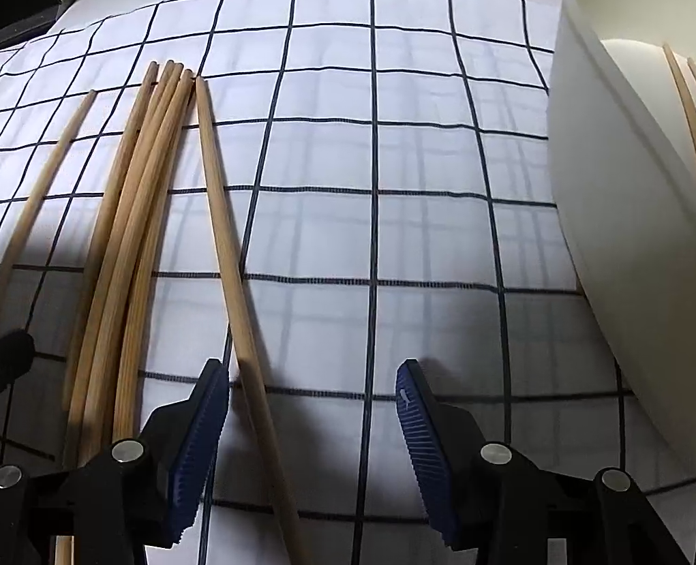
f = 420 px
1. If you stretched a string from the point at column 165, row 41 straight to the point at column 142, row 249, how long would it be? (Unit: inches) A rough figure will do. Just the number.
6
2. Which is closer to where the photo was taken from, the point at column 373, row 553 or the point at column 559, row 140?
point at column 373, row 553
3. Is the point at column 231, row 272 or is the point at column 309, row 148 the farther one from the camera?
point at column 309, row 148
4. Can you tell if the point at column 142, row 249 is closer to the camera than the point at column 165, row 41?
yes
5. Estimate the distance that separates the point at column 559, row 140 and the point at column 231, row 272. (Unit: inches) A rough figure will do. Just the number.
5
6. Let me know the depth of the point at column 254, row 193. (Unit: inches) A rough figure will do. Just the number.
6
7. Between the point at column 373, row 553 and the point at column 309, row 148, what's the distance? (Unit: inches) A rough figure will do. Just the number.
6
